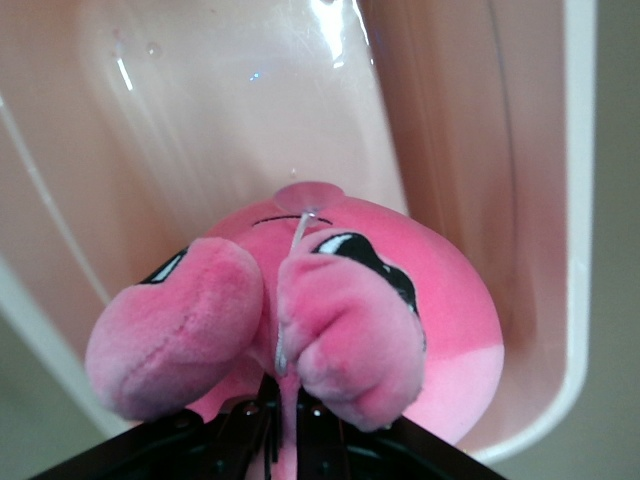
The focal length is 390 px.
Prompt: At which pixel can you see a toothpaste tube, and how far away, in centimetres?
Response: Not in view

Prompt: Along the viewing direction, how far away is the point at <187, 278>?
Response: 11.8 centimetres

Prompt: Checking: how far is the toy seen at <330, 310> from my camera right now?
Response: 11.3 centimetres

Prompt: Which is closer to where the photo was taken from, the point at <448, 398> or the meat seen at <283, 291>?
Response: No meat visible

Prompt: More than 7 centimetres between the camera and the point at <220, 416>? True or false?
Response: True

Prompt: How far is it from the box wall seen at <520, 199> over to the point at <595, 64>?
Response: 14.6 centimetres

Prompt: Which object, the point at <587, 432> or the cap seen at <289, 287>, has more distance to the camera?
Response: Not in this picture

